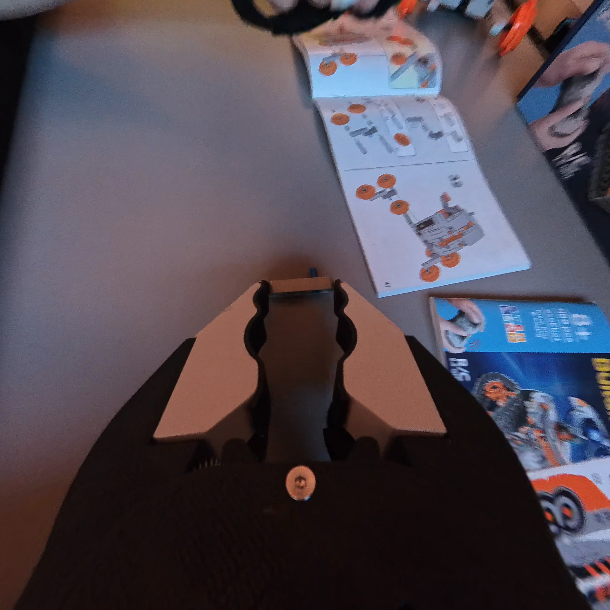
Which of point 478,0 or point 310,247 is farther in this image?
point 478,0

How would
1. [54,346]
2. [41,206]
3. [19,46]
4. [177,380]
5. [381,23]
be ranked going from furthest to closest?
[381,23]
[19,46]
[41,206]
[54,346]
[177,380]

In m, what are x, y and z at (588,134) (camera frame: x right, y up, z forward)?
(0.224, 0.134, 0.202)

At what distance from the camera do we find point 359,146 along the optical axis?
0.20m

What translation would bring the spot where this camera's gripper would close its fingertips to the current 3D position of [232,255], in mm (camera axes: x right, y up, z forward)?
(-45, 19, 11)

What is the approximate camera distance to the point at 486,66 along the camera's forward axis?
0.27 m

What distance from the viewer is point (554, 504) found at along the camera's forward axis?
5.41 inches

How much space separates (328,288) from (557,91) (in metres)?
0.27

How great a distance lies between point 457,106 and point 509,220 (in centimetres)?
12.6

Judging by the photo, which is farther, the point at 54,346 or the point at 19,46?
the point at 19,46

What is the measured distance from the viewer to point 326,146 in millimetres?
205

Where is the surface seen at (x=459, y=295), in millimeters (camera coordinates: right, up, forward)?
(107, 6, 176)

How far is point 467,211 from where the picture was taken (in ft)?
0.66

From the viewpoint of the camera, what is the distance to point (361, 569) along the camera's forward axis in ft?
0.13

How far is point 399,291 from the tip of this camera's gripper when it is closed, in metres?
0.07

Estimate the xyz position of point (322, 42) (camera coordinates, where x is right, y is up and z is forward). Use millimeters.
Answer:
(15, 228, 222)

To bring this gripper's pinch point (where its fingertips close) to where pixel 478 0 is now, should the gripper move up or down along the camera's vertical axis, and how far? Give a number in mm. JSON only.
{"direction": "up", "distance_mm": 311}

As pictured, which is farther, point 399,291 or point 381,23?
point 381,23

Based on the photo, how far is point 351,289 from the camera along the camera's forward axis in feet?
0.40

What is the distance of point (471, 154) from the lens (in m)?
0.22

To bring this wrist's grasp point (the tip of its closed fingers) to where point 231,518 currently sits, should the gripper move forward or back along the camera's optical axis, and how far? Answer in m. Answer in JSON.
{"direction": "back", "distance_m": 0.108}

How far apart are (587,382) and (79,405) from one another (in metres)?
0.29

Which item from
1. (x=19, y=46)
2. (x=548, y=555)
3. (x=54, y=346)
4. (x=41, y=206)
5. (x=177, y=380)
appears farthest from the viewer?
(x=19, y=46)

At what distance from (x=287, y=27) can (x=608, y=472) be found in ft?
1.06

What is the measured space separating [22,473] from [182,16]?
0.36 meters

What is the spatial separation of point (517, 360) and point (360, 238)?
4.97 inches

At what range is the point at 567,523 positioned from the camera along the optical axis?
0.444 feet
